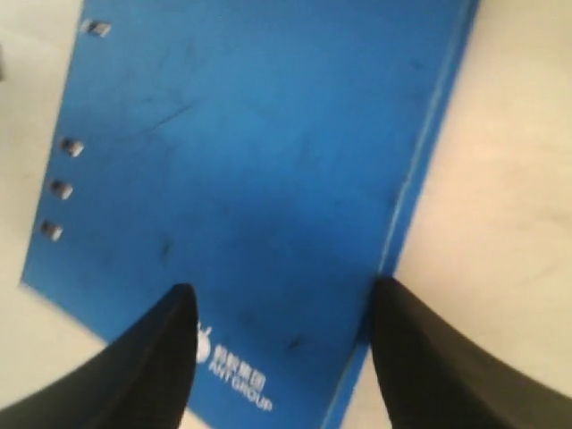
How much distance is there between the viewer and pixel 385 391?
0.289 feet

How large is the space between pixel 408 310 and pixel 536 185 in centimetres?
4.9

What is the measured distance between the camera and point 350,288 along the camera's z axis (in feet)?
0.384

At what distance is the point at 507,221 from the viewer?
0.382 ft

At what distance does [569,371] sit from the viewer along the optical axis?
107 mm

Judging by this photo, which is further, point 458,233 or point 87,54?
point 87,54

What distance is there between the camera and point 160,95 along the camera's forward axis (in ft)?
0.503

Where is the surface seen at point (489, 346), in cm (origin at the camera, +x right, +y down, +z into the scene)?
(5.3, 3.9, 11.5)

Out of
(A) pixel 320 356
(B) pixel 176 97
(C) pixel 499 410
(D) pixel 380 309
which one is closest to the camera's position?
(C) pixel 499 410

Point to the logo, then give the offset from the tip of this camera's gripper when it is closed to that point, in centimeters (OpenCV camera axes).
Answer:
(234, 376), offset (-1.4, 2.2, 1.2)

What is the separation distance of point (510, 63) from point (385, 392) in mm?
90

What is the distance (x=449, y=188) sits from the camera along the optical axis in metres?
0.124

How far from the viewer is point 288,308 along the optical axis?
125 millimetres

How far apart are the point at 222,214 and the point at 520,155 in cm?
8.5

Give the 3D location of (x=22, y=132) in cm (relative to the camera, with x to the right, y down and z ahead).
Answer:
(-14.7, -3.6, 25.0)

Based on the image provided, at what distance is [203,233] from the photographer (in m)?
0.141

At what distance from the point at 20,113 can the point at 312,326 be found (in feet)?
0.727

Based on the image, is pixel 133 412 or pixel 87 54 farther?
pixel 87 54
